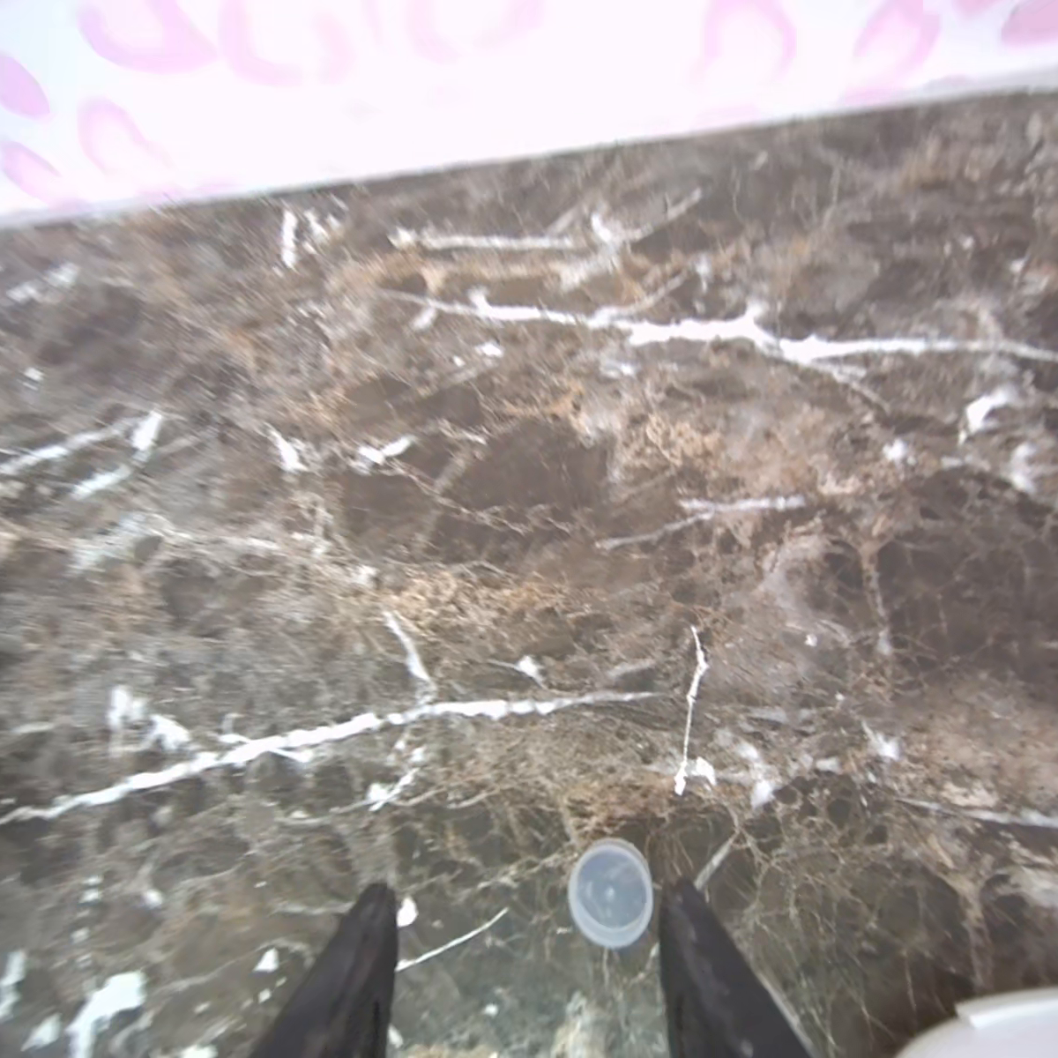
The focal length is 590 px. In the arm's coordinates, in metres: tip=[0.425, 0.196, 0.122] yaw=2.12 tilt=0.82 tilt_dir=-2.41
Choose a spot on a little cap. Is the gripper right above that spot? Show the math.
Little cap: pixel (610, 891)
Spot straight below the gripper: (582, 804)
Offset right in the image ≈ 0.010 m
Offset up in the image ≈ -0.025 m
Image right, in the arm's axes = (cos(yaw), sin(yaw)) = (cos(2.12), sin(2.12)) = (-0.522, 0.853)
Image up, in the arm's axes = (-sin(yaw), cos(yaw)) = (-0.853, -0.522)
Move = offset right × image right + offset up × image up = 0.010 × (-0.522, 0.853) + (-0.025) × (-0.853, -0.522) = (0.016, 0.022) m
Target = tip + move = (0.425, 0.196) + (0.016, 0.022) = (0.441, 0.218) m
Distance to move = √(0.016² + 0.022²) = 0.027 m
Lined up (within 0.02 m)? 0.027 ≥ 0.02, so no
